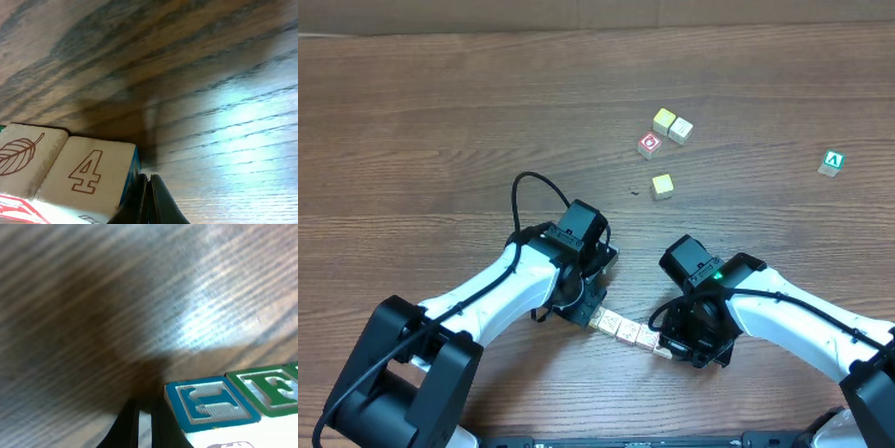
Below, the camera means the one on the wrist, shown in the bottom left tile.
1. What's the depth to point <151, 411>? Answer in cm.
9.6 centimeters
2. For this image, determine the depth of the blue-edged end block at <210, 404>. Answer in cm.
7.7 centimeters
3. depth from camera for point <166, 288>
Answer in cm.
7.7 centimeters
4. Let me check the distance from the blue-edged end block at <210, 404> to point <181, 309>. Answer in cm.
3.8 centimeters
5. Kindly provide the distance between point <166, 288> and point <191, 259>. Answer in cm.
1.4 centimeters
6. Is point <198, 307> less than 3 centimeters from the camera? Answer yes or no.
no
